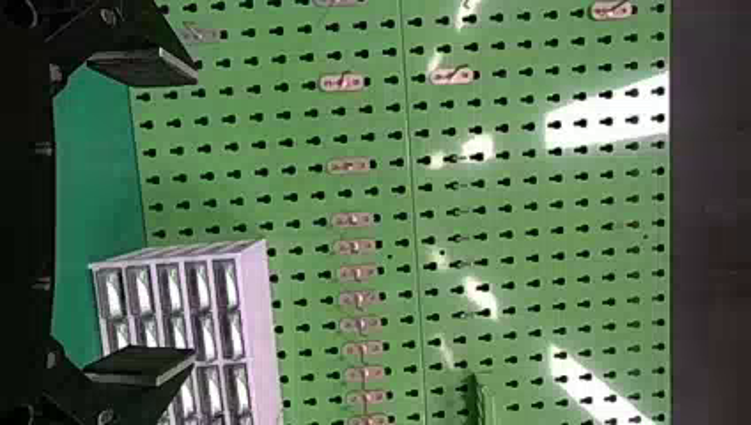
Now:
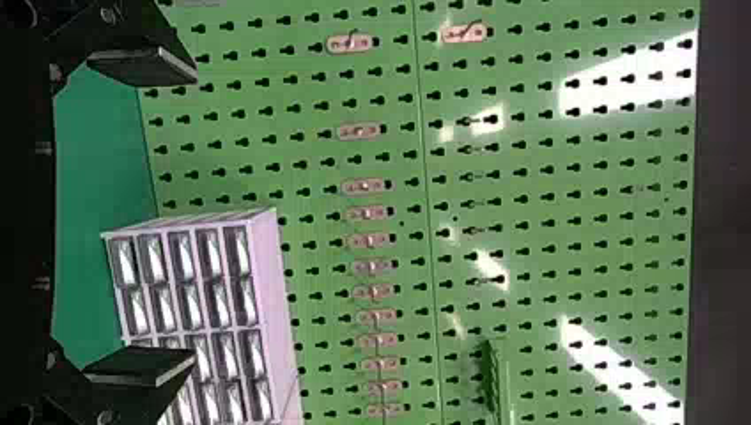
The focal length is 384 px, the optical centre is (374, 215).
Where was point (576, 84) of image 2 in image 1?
[558, 125]
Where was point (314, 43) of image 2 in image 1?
[308, 81]
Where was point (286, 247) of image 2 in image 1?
[274, 278]
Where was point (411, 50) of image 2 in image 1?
[401, 90]
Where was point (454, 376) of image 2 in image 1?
[440, 411]
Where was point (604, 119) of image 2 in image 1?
[585, 159]
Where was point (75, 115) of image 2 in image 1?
[70, 148]
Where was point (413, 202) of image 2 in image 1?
[401, 236]
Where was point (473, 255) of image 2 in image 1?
[459, 289]
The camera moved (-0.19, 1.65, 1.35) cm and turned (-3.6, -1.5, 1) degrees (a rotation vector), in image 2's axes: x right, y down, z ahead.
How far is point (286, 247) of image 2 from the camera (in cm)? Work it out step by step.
Same point in image 1: (274, 278)
Lens distortion: small
Corrected for the turn = (274, 278) rotated by (3.6, 1.5, -1) degrees = (286, 255)
Shift in y = 255 - 247 = 8 px, too small to triangulate
Depth by eye ~ 73.6 cm
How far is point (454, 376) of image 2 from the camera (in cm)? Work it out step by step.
Same point in image 1: (440, 411)
Lens distortion: small
Corrected for the turn = (440, 411) rotated by (3.6, 1.5, -1) degrees = (451, 381)
Shift in y = 381 - 376 = 5 px, too small to triangulate
Depth by eye ~ 75.7 cm
